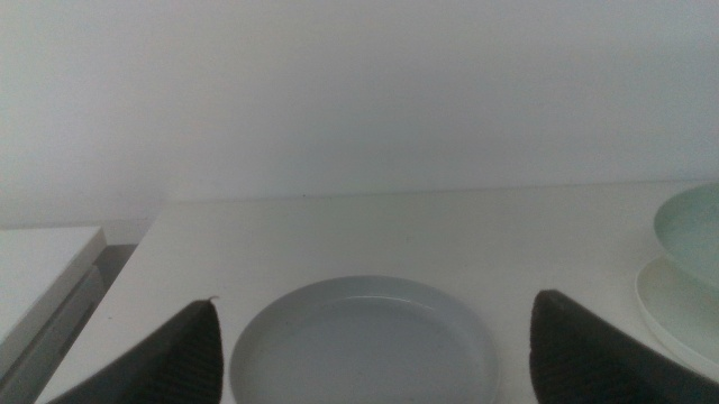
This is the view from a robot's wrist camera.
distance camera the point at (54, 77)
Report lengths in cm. 57.5cm.
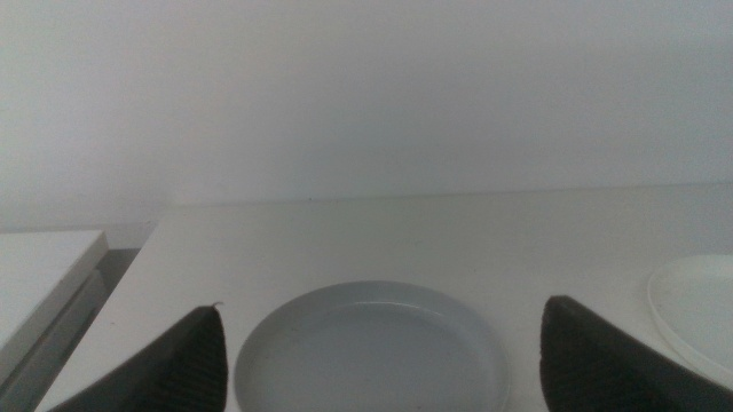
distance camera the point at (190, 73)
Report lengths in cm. 58.3cm.
